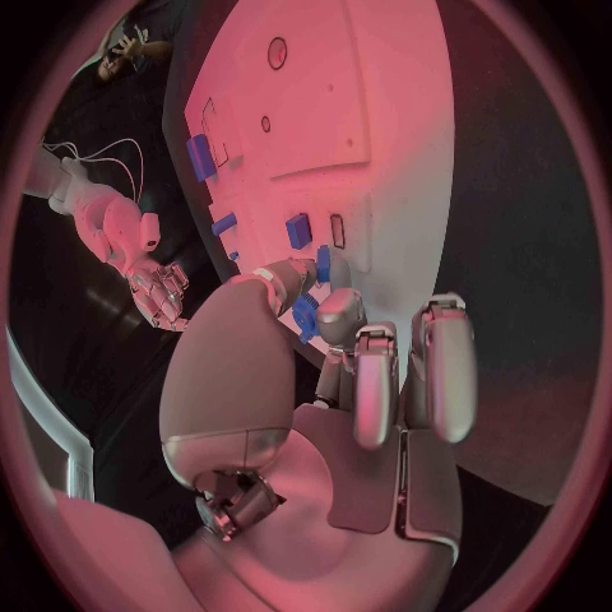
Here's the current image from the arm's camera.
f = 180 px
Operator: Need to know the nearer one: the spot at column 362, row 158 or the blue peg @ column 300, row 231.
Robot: The spot at column 362, row 158
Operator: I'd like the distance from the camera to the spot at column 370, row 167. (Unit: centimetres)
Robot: 9.5 centimetres
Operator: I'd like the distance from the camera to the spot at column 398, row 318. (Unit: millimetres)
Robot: 142 millimetres
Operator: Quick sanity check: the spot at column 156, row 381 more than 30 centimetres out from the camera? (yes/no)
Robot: Yes
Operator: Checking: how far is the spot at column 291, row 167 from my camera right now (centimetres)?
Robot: 12.8 centimetres
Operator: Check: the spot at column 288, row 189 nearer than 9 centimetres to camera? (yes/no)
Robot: No
